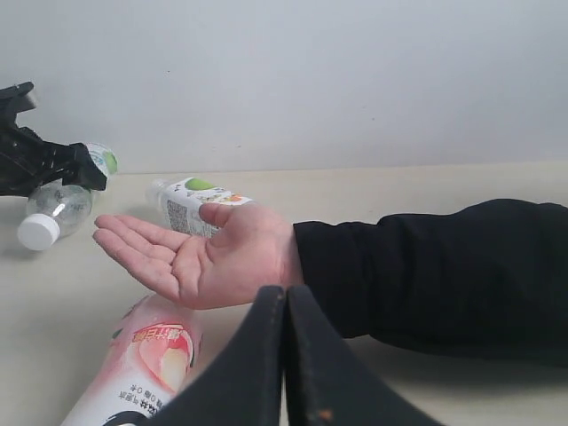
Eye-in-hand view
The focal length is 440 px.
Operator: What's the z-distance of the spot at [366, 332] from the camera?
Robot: 11.5in
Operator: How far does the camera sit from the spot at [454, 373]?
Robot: 14.0in
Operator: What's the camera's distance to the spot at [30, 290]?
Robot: 18.5in
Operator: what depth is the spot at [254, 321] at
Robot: 3.7in
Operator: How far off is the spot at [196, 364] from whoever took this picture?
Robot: 14.7in
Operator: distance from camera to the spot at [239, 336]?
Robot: 3.5in
